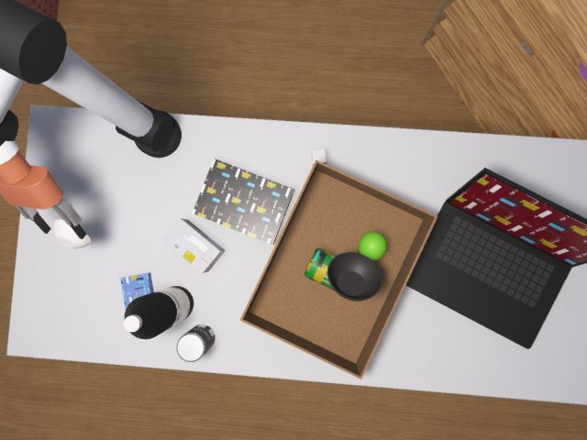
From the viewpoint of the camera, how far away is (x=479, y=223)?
1.214 metres

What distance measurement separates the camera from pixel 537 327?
1.198 metres

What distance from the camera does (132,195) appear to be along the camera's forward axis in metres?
1.260

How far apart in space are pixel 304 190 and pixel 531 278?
593 millimetres

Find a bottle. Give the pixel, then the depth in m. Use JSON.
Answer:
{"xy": [158, 312], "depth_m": 0.993}

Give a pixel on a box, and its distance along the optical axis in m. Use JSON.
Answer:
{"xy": [136, 287], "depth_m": 1.221}

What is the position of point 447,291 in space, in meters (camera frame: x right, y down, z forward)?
(0.372, 0.172, 1.210)

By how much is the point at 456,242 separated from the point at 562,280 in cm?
26.7

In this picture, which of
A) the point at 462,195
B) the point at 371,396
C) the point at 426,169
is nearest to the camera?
the point at 462,195

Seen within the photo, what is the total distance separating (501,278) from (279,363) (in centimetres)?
57.8

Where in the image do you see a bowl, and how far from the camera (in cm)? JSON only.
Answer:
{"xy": [354, 276], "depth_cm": 114.9}

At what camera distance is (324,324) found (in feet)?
4.021

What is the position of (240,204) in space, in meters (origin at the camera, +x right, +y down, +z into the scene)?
(-0.129, -0.037, 1.220)

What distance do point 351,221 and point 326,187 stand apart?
0.104m

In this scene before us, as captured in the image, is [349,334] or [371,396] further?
[371,396]

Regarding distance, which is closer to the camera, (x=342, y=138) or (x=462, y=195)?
(x=462, y=195)

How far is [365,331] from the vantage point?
1.221m

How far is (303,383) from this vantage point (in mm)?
2125

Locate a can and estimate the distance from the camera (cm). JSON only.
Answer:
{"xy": [195, 343], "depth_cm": 111.6}

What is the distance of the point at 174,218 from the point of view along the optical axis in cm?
125.3

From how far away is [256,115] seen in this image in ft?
7.162
